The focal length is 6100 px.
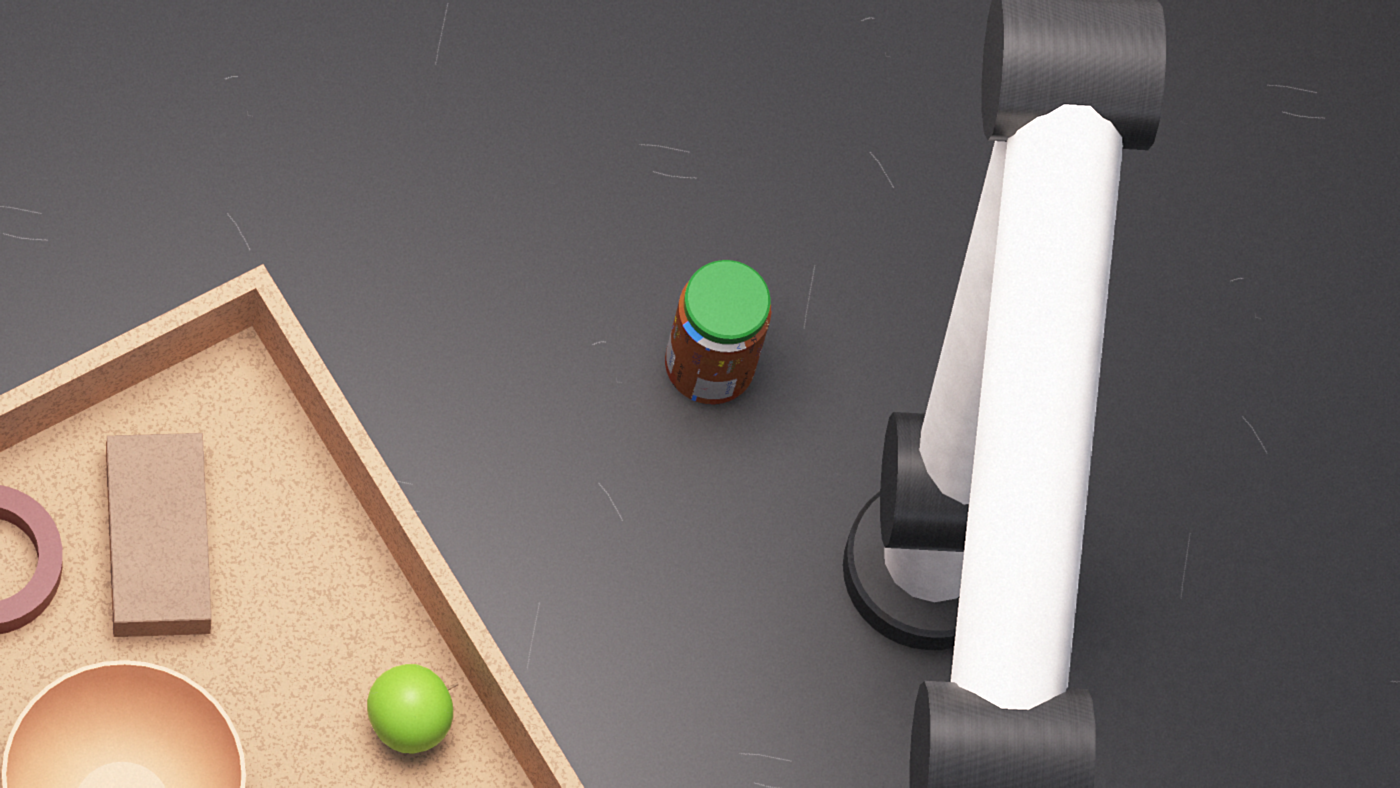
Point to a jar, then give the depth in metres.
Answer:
[718, 332], 4.520 metres

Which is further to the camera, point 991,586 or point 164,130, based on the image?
point 164,130

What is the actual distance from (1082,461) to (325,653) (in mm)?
784

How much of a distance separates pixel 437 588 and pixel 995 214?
1.954 feet

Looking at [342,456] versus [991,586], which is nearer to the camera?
[991,586]

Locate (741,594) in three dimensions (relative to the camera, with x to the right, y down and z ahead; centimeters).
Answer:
(3.1, 15.0, 457.9)

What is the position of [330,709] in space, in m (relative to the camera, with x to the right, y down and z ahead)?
(-0.273, 0.233, 4.505)

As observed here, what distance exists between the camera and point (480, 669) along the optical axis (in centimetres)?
447.8

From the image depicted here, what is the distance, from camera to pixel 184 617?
4487 millimetres

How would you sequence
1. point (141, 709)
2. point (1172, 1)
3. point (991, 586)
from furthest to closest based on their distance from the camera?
1. point (1172, 1)
2. point (141, 709)
3. point (991, 586)

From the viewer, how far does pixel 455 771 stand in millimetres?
4497

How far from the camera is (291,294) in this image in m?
4.634

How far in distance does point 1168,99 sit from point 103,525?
2.972ft

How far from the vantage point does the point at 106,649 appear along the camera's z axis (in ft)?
14.779

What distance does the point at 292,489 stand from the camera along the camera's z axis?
4569 mm

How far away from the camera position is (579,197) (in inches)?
184.69

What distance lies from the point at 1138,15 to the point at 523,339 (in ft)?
2.627

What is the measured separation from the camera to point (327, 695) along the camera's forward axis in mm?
4509
